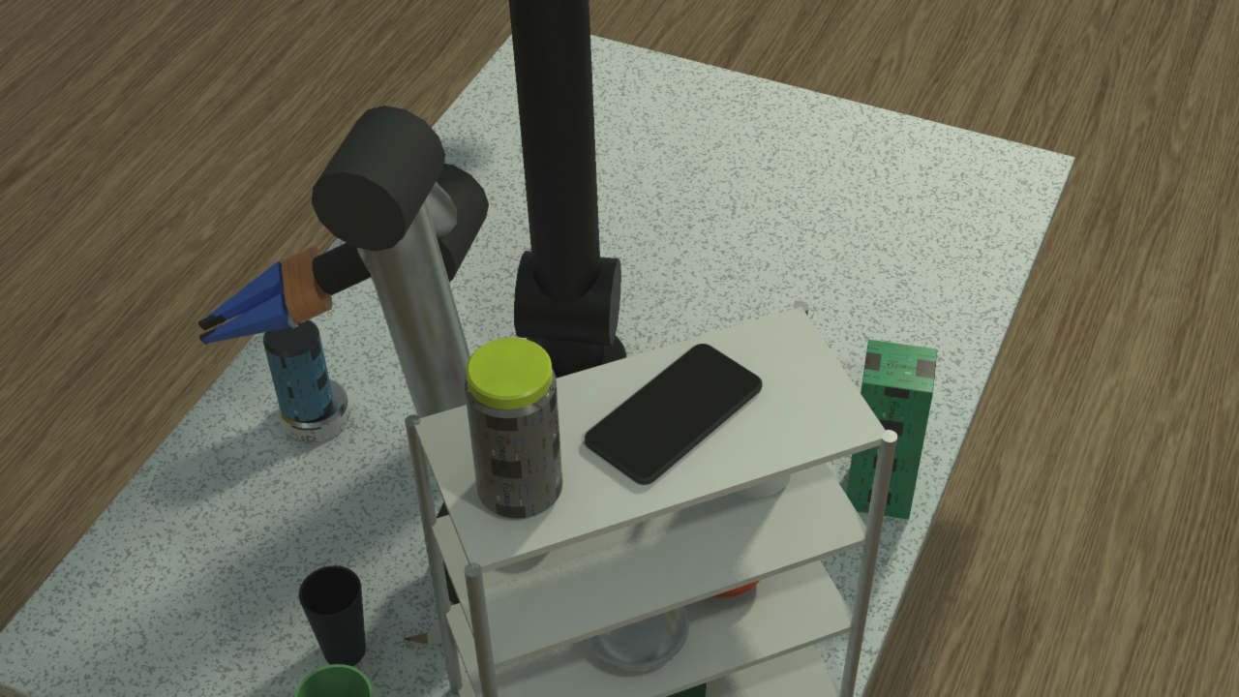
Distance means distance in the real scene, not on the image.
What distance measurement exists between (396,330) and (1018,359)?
1.76 meters

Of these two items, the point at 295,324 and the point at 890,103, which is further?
the point at 890,103

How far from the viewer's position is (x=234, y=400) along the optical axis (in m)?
2.00

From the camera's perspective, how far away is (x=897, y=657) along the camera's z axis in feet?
8.29

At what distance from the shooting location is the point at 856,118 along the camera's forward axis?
2.38 metres

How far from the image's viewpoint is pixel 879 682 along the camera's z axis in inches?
98.20

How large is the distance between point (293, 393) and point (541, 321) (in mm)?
308

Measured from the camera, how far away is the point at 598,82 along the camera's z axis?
8.058 feet

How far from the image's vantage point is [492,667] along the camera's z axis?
1.37 m

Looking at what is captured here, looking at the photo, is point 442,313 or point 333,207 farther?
point 442,313

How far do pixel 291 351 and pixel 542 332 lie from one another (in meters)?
0.30

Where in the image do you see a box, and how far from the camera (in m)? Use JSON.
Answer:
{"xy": [899, 410], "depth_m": 1.727}

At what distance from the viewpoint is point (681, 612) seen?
1560 mm

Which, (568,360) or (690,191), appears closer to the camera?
(568,360)

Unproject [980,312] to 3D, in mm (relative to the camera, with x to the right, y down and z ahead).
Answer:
(477, -48, 2093)

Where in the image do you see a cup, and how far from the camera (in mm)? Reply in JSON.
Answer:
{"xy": [340, 627], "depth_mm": 1659}

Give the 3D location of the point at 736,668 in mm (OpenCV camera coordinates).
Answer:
(114, 312, 1544)

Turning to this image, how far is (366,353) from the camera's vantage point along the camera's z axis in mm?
2056

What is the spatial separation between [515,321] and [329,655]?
44.9cm
